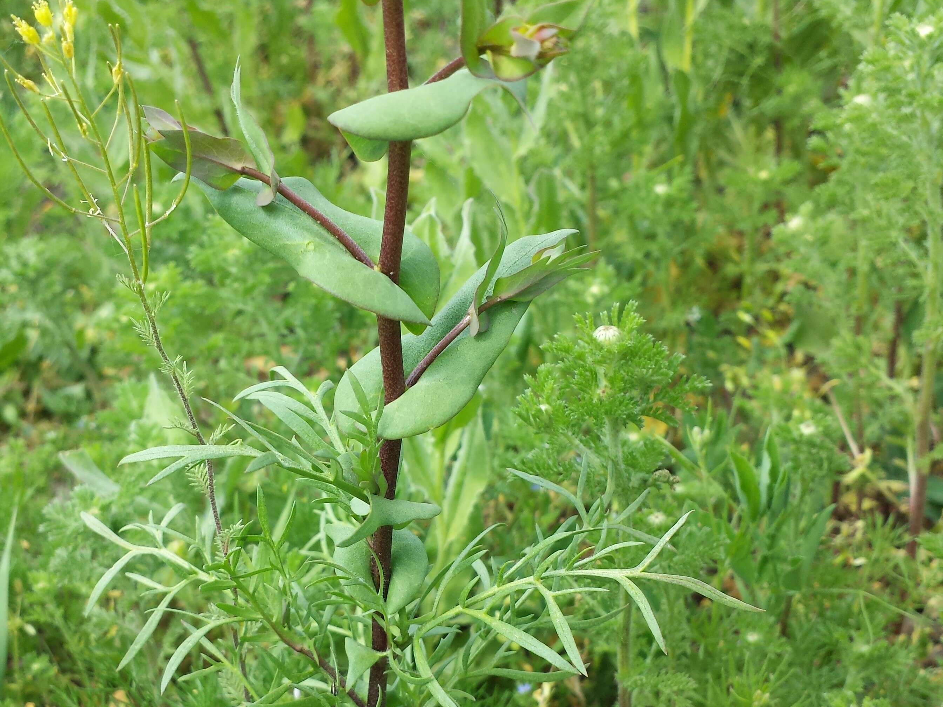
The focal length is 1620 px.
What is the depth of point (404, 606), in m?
0.251
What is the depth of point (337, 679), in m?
0.262
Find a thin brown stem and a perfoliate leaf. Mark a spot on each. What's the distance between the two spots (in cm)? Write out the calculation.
Thin brown stem: pixel (312, 215), depth ≈ 23.6 cm
Perfoliate leaf: pixel (323, 251), depth ≈ 22.9 cm
Difference across the image ≈ 0.7 cm
Depth difference = 23.6 - 22.9 = 0.7 cm
Total distance = sqrt(difference across the image^2 + depth difference^2) = sqrt(0.7^2 + 0.7^2) = 1.0 cm
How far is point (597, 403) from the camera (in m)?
0.274
